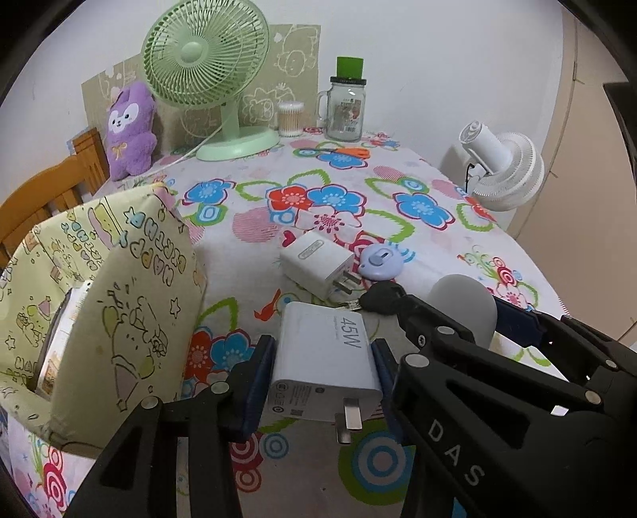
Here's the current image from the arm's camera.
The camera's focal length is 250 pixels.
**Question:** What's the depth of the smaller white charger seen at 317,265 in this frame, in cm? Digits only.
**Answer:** 17.8

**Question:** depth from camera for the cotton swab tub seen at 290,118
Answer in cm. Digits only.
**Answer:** 43.5

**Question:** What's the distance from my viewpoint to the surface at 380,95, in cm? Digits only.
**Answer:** 49.3

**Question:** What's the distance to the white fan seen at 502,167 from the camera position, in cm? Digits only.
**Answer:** 50.8

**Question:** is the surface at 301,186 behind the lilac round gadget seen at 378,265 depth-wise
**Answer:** yes

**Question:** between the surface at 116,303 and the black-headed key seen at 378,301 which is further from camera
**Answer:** black-headed key seen at 378,301

